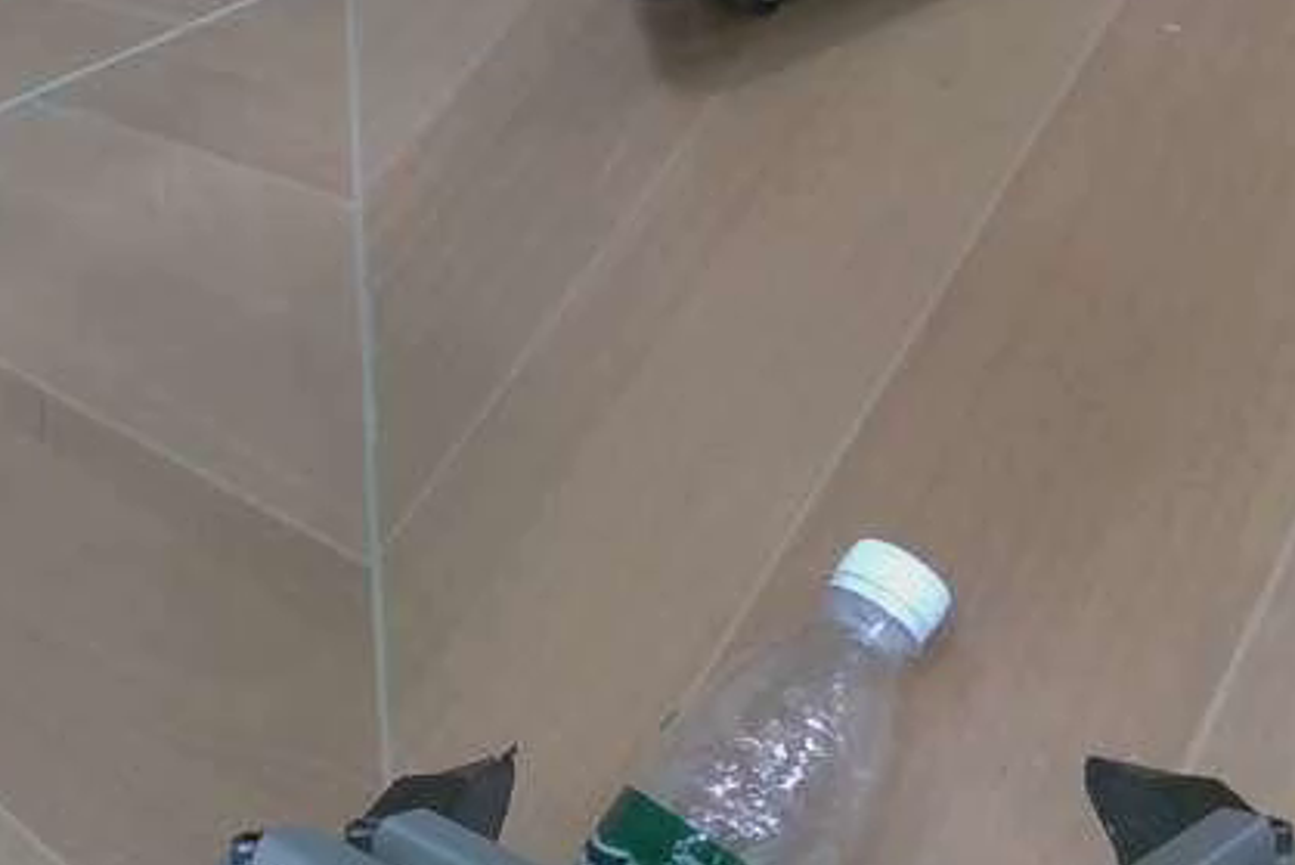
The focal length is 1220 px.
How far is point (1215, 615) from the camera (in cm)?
34.8
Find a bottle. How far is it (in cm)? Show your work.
Position in the image: (754, 789)
Edge pixels: (710, 687), (870, 805)
Size in the image = sqrt((870 - 710)^2 + (805 - 687)^2) = 199 px
True size: about 5.4 cm
Distance = focal length * true size / size in the image = 1220 * 5.4 / 199 = 33.1 cm
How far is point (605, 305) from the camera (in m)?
0.48
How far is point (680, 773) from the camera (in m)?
0.32
